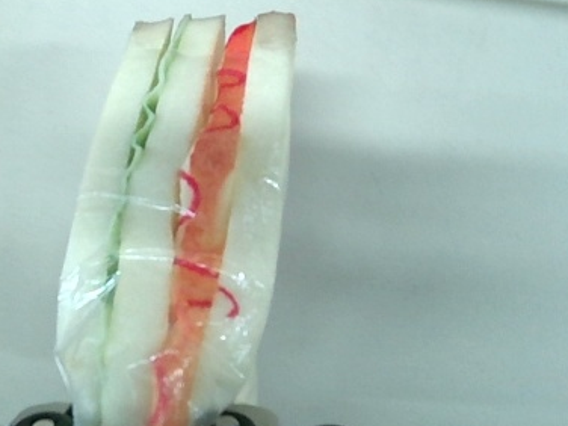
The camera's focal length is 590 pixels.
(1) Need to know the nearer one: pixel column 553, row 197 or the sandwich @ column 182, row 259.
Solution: sandwich @ column 182, row 259
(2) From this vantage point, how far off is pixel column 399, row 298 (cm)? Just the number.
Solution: 29.4
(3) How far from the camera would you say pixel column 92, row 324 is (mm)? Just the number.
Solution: 116
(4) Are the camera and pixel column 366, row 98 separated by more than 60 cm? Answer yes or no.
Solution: No
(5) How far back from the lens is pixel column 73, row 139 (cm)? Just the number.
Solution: 25.9
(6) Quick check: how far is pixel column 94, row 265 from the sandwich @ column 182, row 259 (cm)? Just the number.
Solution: 1.9
